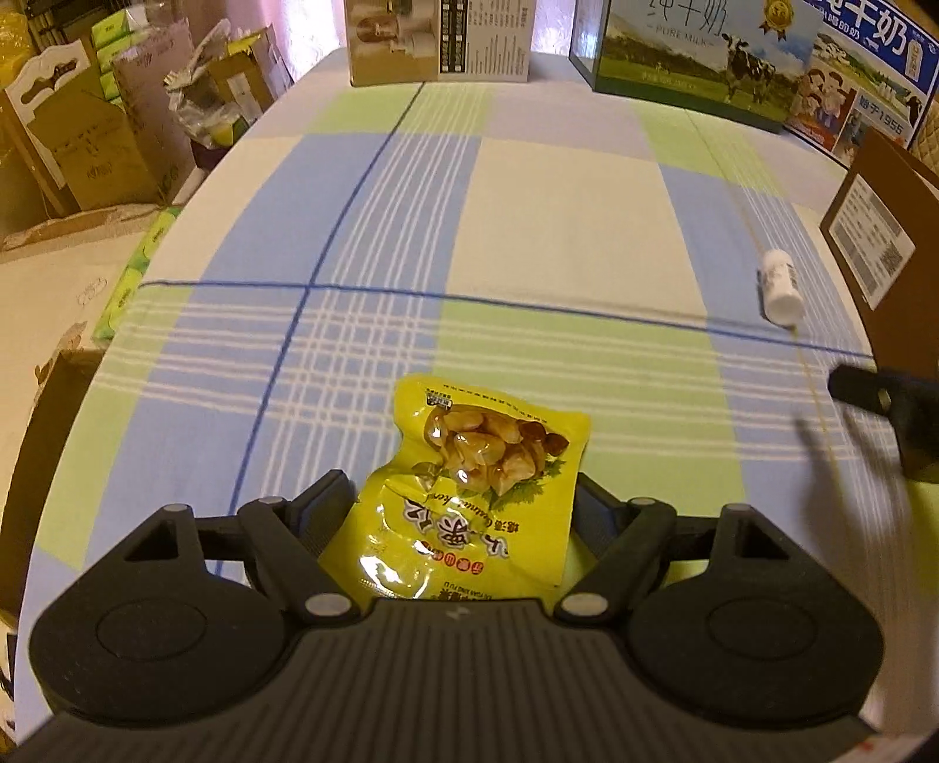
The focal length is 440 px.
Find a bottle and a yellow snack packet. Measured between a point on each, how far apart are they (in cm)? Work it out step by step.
Bottle: pixel (784, 306), depth ~ 20.2 cm
Yellow snack packet: pixel (468, 512), depth ~ 14.0 cm
Difference in the image plane ~ 20.6 cm
Depth difference = 20.2 - 14.0 = 6.2 cm
Straight-line distance = sqrt(difference in the image plane**2 + depth difference**2) = sqrt(20.6**2 + 6.2**2) = 21.5 cm
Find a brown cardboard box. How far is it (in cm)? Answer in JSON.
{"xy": [252, 78], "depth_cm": 67.4}
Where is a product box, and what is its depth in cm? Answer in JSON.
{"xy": [735, 59], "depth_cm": 31.6}
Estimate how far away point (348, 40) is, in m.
0.320
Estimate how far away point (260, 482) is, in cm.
16.3
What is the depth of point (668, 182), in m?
0.289
